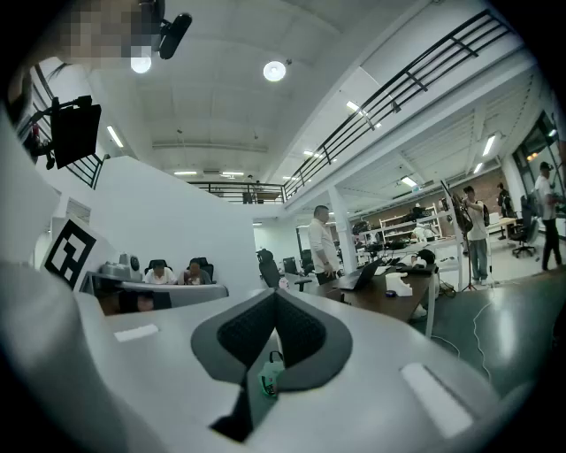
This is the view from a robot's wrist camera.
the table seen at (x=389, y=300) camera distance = 0.54 m
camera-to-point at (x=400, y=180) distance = 2.81 m
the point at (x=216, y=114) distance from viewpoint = 3.62 m
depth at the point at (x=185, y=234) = 2.19 m
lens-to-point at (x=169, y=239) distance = 2.02 m
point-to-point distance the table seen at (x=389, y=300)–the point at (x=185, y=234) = 2.91 m
